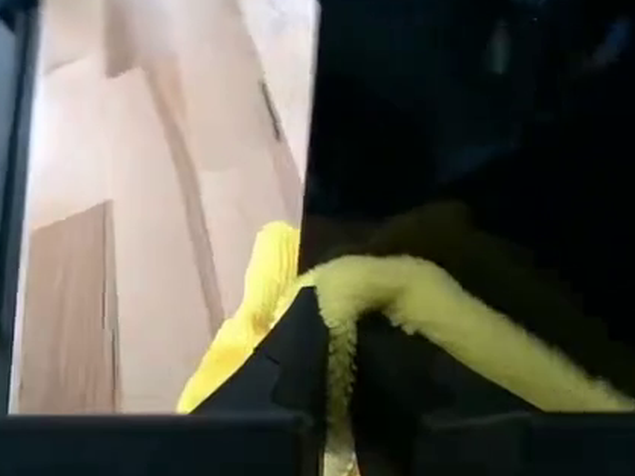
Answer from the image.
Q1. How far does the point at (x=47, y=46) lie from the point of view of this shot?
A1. 314 millimeters

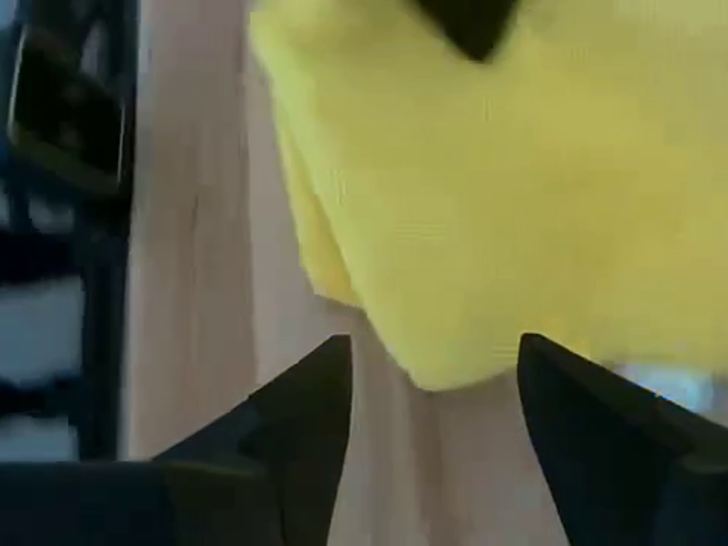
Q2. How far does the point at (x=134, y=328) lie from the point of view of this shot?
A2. 194 millimeters

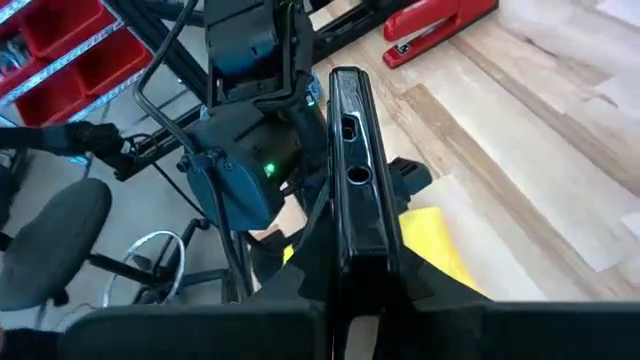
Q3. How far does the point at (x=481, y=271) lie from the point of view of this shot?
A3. 308 millimeters

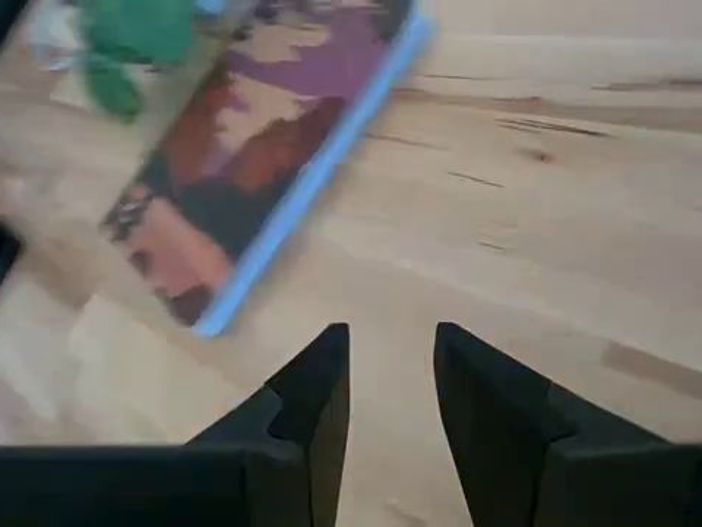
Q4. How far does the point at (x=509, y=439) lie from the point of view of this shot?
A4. 68 millimeters

